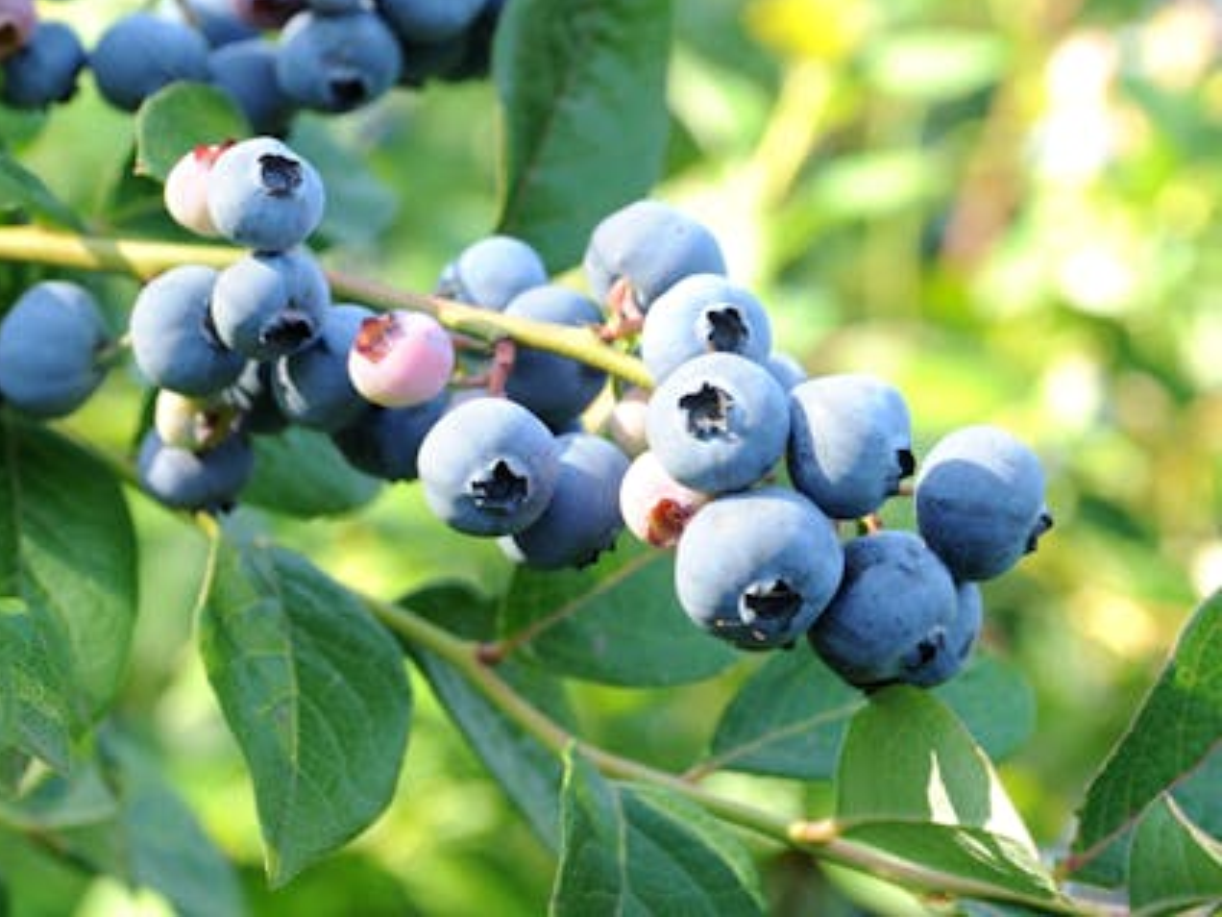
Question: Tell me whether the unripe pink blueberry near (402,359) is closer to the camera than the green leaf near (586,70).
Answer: Yes

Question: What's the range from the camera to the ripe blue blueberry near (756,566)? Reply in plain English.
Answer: Looks like 26.8 centimetres.

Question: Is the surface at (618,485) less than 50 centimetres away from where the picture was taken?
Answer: Yes

